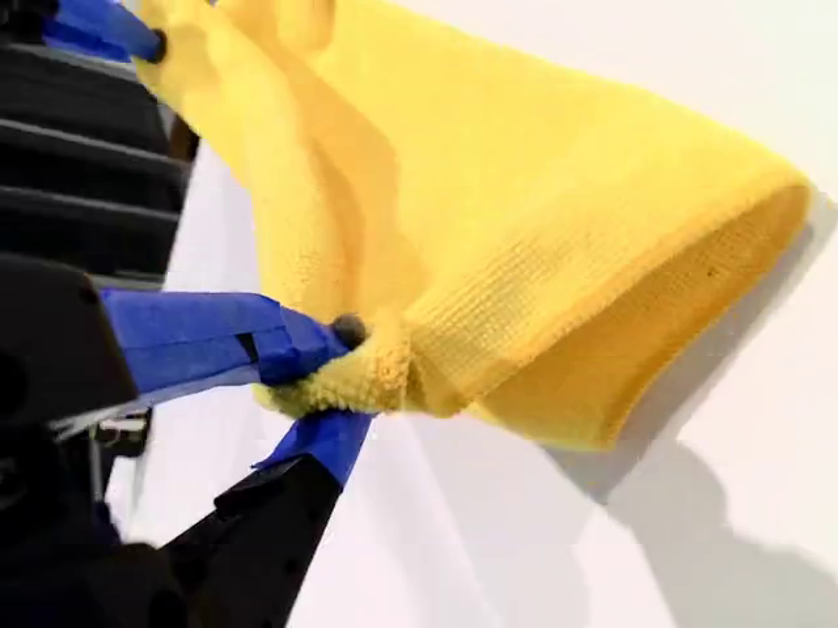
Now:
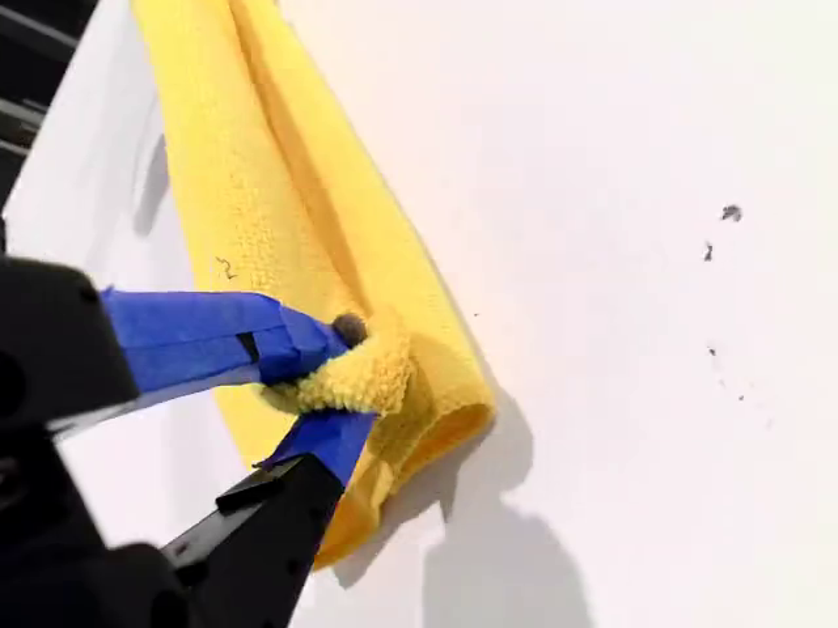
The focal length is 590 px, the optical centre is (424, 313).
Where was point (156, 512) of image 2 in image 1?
[372, 577]
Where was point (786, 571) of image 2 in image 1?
out of view
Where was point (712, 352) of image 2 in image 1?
out of view
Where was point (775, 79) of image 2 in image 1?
out of view
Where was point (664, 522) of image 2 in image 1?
out of view
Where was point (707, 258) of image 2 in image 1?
out of view
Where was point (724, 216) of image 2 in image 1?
out of view
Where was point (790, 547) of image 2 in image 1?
out of view
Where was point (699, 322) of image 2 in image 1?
out of view
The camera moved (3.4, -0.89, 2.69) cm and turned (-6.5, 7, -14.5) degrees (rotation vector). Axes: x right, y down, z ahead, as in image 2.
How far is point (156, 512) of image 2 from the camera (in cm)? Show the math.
Same point in image 1: (372, 577)
Lens distortion: small
Without the rotation = (372, 577) rotated by (6.5, -7, 14.5) degrees = (247, 477)
Parallax in x = 247 - 156 = 91 px
Pixels from centre = 247 - 424 = -177 px
Depth = (focal length * move right - pixels from centre * move ahead) / parallax = (590 * 3.4 - (-177) * 2.69) / 91 = (2006 - (-476.13)) / 91 = 2482.13 / 91 = 27.3 cm
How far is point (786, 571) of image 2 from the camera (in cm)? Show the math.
Same point in image 1: out of view, so can't triangulate
Estimated depth ≈ 10.5 cm
